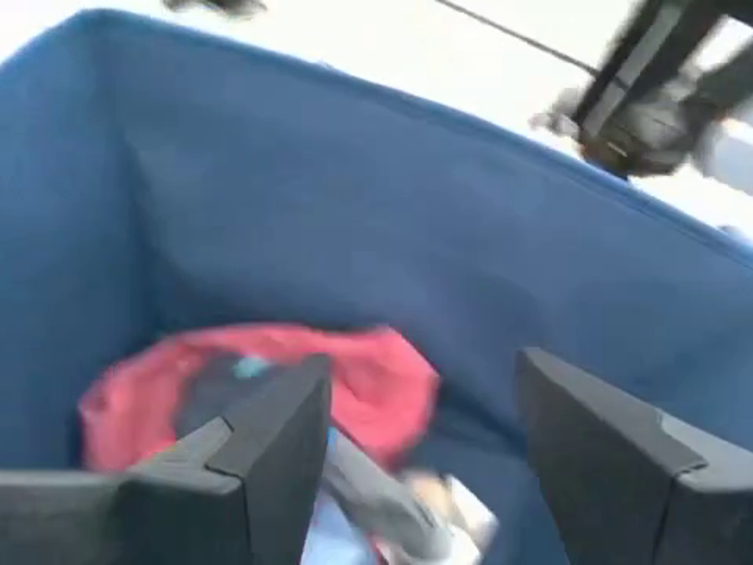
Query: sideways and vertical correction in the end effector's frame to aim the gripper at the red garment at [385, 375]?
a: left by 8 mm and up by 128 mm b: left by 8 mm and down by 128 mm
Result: b
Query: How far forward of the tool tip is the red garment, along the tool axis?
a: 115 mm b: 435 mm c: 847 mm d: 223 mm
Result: d
